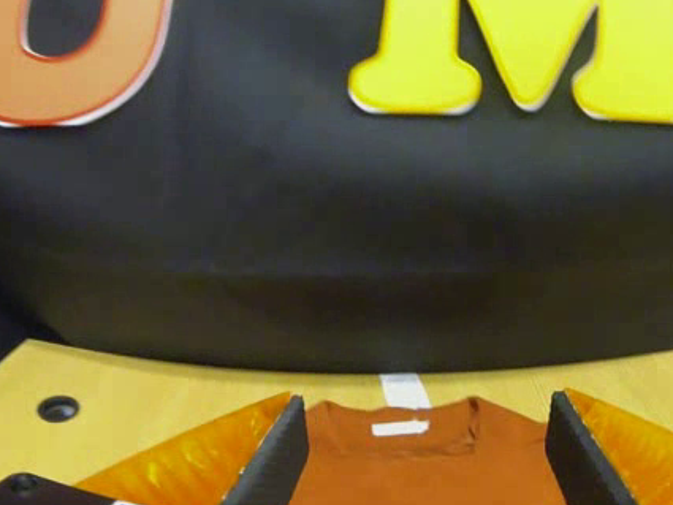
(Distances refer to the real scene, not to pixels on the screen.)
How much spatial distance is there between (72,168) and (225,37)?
227 millimetres

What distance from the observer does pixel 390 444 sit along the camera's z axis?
503mm

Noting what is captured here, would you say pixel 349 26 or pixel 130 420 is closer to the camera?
pixel 349 26

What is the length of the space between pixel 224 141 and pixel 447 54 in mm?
229

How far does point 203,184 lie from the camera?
0.482 m

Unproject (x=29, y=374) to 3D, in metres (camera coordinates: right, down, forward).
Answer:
(-0.462, 0.214, 0.633)

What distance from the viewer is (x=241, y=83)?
446mm

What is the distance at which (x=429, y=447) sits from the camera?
0.494m

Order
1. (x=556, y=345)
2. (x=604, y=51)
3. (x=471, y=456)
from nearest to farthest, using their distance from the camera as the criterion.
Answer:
(x=604, y=51) → (x=471, y=456) → (x=556, y=345)

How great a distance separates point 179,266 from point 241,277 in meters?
0.069

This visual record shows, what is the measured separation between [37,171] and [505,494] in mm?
601

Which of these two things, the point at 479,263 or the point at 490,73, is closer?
the point at 490,73

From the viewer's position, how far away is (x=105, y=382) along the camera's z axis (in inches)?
24.82

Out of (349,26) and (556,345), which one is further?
(556,345)

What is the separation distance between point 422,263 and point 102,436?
45.0 centimetres

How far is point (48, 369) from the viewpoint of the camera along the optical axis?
2.125 feet

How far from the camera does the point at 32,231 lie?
524 millimetres

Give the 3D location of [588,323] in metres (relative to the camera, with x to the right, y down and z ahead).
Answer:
(0.289, 0.102, 0.535)

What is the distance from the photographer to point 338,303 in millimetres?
534

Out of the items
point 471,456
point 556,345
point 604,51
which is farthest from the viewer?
point 556,345

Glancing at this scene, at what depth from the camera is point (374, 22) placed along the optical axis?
16.42 inches

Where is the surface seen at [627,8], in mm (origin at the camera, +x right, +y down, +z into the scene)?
(275, -268, 377)

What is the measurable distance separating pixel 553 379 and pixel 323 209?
0.360 metres
